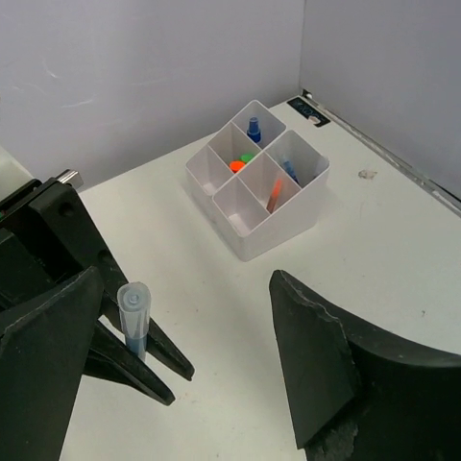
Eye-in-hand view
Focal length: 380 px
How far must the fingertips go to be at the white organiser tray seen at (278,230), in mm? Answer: 431 millimetres, roughly.
